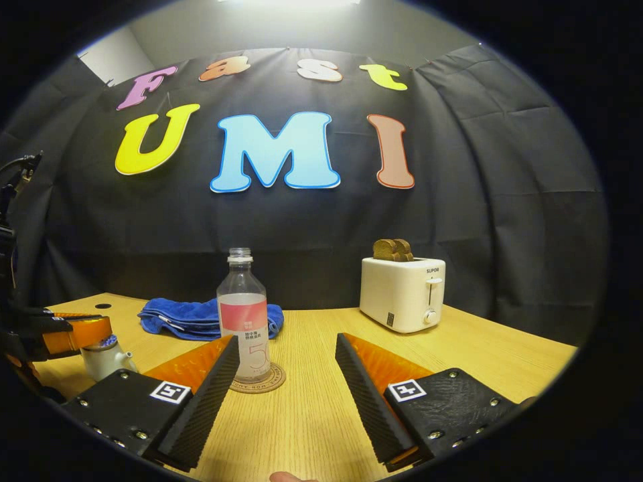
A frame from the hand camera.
Q: How far back from the lens is the spot at pixel 106,271, in millimetres?
A: around 435mm
Q: The spot at pixel 451,263 is it farther from camera than the spot at pixel 314,391? True or false?
A: true
Q: Work out how far the spot at pixel 106,271 is from the spot at pixel 285,304. Give it in millimetres.
A: around 628mm
